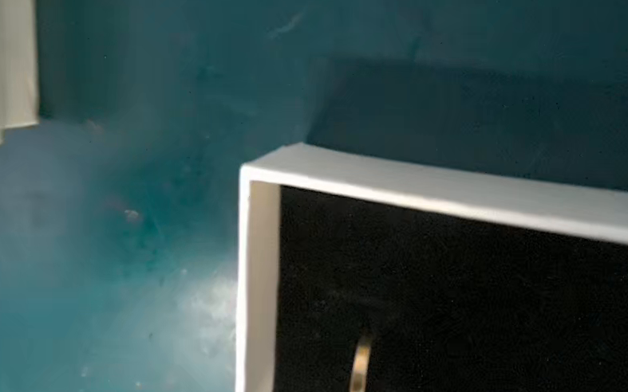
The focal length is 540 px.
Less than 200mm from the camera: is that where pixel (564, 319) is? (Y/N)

Y

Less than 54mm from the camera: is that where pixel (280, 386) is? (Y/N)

N

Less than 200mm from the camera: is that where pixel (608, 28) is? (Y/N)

Y

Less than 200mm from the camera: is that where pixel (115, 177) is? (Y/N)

Y

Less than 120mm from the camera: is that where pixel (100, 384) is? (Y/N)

N

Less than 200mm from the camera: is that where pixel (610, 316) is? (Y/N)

Y

